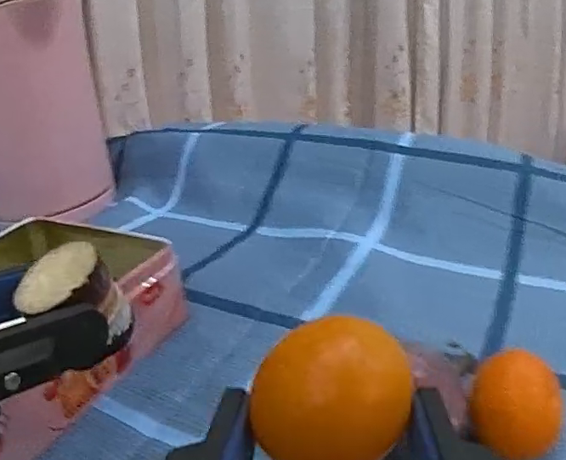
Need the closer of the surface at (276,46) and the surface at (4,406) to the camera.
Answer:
The surface at (4,406)
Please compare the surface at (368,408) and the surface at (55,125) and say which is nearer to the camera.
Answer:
The surface at (368,408)
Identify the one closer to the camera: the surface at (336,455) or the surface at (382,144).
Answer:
The surface at (336,455)
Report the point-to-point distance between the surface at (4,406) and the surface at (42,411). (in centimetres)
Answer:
2.3 centimeters
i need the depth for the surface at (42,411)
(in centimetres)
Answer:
21.2 centimeters
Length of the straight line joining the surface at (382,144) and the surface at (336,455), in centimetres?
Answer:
36.3 centimeters
